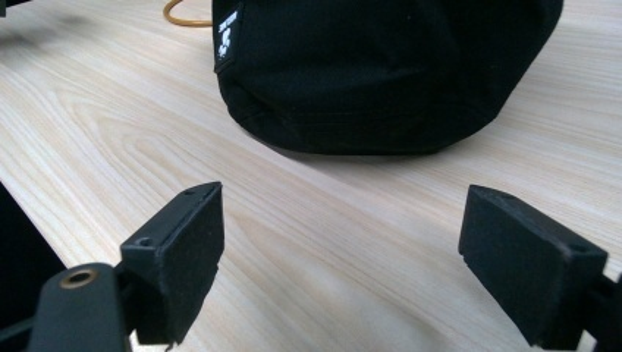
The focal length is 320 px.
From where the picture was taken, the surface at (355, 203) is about 0.159 meters away.
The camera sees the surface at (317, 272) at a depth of 0.135 meters.
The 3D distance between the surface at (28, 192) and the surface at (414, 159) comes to 0.227 meters.
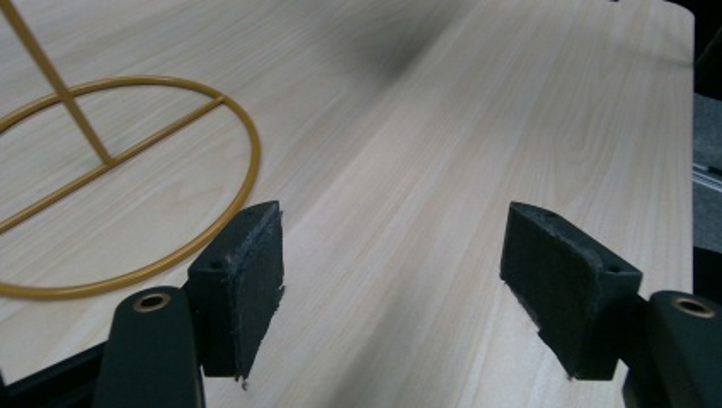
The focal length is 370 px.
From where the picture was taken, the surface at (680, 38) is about 0.349 meters away.
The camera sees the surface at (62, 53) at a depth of 0.267 meters.
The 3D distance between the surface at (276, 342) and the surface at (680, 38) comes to 0.446 meters.
